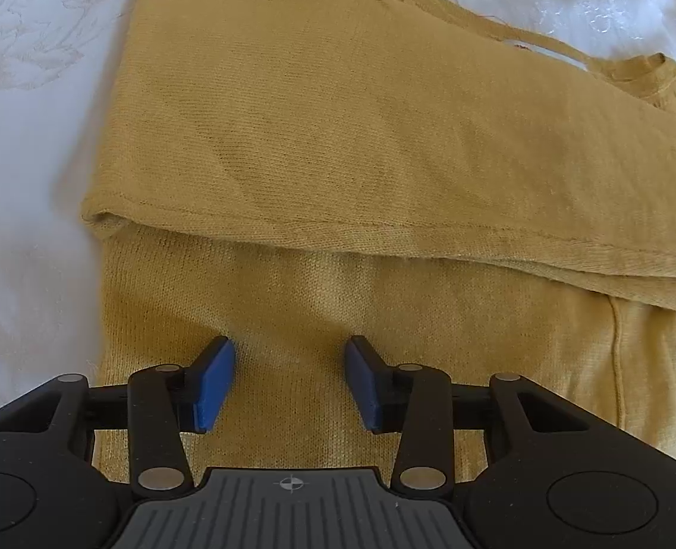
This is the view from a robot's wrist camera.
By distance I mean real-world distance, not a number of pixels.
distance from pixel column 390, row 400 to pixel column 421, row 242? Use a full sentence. Pixel column 390, row 400 and pixel column 421, row 242 sit about 7.2 cm from each other.
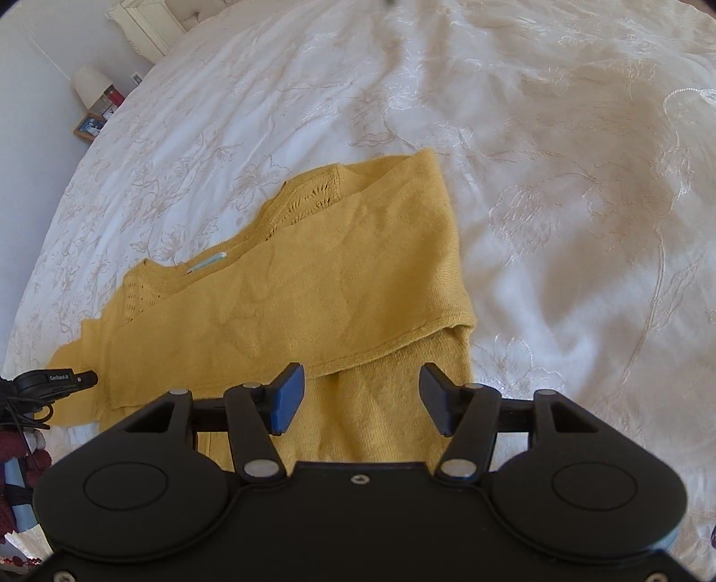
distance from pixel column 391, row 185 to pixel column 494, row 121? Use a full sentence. Pixel column 391, row 185 and pixel column 494, row 121 sit about 11.0 cm from each other.
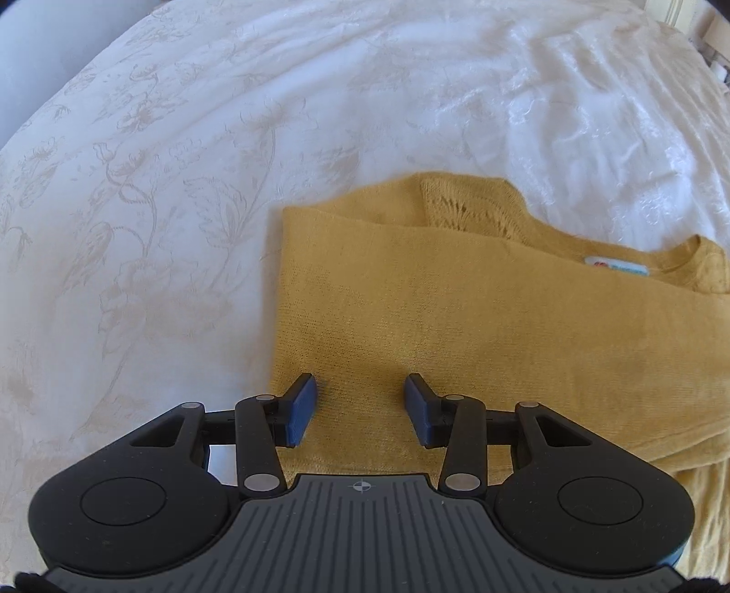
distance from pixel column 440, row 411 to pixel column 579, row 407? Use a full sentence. Pixel column 440, row 411 and pixel column 579, row 407 sit about 9.7 cm from each other.
